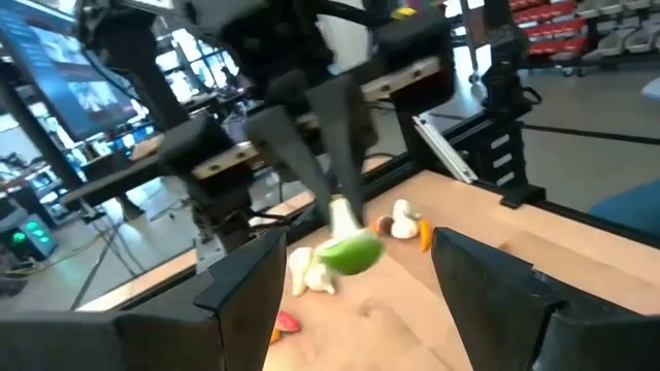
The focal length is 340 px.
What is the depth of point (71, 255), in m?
3.527
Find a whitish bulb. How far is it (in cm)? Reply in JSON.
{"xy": [301, 257], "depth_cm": 44.6}
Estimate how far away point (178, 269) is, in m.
0.598
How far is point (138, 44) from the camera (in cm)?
44.2
